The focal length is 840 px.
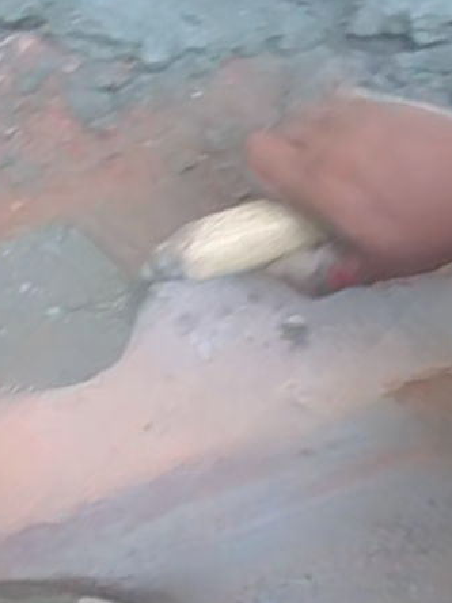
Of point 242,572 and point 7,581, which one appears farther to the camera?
point 242,572

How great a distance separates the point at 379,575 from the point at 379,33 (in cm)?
36.3

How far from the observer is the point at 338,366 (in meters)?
0.462

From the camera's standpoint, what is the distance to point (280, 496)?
48.9cm

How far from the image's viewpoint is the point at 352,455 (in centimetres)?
48.1

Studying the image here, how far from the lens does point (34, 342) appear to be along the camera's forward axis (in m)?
0.461

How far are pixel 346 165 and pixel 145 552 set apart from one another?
0.818 ft

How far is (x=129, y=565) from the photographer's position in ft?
1.620

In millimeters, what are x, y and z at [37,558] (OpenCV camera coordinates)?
(-99, 135, 436)

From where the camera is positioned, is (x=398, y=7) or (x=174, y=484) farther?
(x=398, y=7)

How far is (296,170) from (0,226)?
217 mm

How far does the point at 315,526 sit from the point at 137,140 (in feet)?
0.961

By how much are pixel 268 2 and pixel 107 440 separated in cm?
31.2

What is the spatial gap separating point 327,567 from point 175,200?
270mm

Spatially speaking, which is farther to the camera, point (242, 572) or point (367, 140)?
point (242, 572)

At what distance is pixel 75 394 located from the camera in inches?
17.97

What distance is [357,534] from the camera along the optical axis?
58.5 cm

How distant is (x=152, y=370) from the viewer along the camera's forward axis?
1.525ft

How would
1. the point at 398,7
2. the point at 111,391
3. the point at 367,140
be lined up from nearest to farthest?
the point at 367,140 < the point at 111,391 < the point at 398,7

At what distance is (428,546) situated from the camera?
1.918 feet

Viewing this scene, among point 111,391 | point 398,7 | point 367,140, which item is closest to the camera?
point 367,140

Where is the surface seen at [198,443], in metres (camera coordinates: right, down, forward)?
(-0.015, 0.075, 0.441)

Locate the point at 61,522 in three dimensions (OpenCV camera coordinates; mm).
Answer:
(-83, 111, 420)
